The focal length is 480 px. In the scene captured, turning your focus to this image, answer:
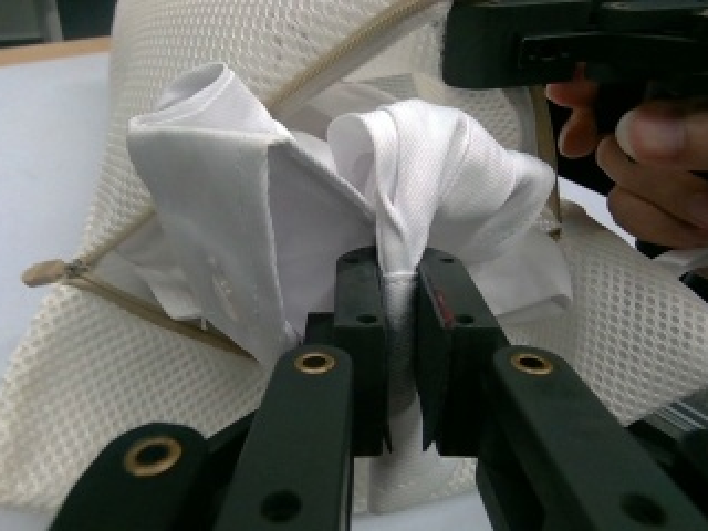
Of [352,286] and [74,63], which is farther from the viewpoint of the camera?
[74,63]

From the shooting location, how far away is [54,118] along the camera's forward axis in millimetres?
346

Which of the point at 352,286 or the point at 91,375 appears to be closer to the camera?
the point at 352,286

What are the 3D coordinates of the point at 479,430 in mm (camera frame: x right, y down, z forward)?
(21, 27, 80)

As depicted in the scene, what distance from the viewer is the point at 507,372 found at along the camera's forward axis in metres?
0.070

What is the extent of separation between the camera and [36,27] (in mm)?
1465

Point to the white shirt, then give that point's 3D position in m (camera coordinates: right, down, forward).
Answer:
(399, 167), at (0.010, -0.021, 0.104)

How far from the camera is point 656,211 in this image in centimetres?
18.5

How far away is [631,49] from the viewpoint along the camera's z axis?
0.134 metres

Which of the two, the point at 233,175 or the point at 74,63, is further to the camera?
the point at 74,63

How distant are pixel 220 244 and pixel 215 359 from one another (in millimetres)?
70

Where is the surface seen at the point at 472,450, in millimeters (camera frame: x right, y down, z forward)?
(21, 32, 83)

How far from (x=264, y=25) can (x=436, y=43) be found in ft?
0.175

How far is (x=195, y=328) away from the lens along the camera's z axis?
0.156 m

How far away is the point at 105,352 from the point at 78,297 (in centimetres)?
2.0

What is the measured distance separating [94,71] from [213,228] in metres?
0.418

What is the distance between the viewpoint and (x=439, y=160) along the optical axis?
0.348ft

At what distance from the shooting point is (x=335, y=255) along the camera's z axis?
116mm
